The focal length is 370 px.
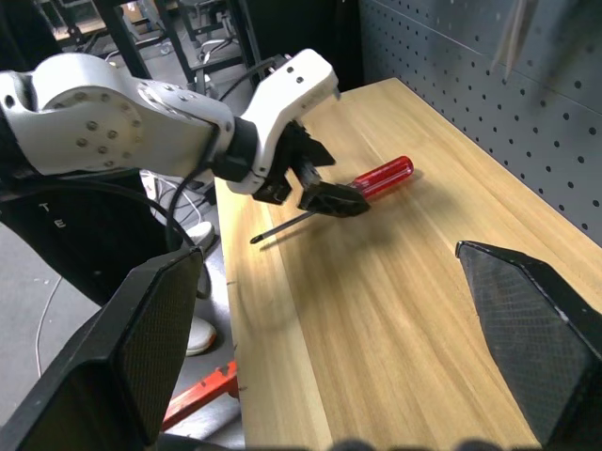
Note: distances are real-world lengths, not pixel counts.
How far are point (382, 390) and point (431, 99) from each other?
0.361m

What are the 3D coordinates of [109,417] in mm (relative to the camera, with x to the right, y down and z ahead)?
(-33, 33, 64)

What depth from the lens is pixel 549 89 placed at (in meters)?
0.274

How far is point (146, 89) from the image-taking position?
9.15 inches

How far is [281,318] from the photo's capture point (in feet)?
0.947

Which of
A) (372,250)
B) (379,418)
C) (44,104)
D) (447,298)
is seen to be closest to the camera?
(44,104)

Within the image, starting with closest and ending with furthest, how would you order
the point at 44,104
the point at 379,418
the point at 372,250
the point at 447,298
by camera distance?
the point at 44,104 → the point at 379,418 → the point at 447,298 → the point at 372,250

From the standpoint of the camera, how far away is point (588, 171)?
265 mm

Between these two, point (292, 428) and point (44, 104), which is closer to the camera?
point (44, 104)

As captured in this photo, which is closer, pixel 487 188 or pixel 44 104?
pixel 44 104

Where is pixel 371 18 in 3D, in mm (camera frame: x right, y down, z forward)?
(111, -315, 554)

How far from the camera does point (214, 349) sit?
1.041 meters

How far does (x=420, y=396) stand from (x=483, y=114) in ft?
0.910

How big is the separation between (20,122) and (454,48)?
14.81 inches

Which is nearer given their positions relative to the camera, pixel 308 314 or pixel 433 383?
pixel 433 383

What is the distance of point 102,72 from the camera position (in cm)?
20.6

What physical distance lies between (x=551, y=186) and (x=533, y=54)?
10.6 cm

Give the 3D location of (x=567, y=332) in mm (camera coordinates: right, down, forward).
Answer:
(46, 18, 62)

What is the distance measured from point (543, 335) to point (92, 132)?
228mm

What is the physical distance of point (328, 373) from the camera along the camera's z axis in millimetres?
250

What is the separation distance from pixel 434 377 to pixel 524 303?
182 millimetres

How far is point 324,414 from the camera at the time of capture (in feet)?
0.760

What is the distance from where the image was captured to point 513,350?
78mm
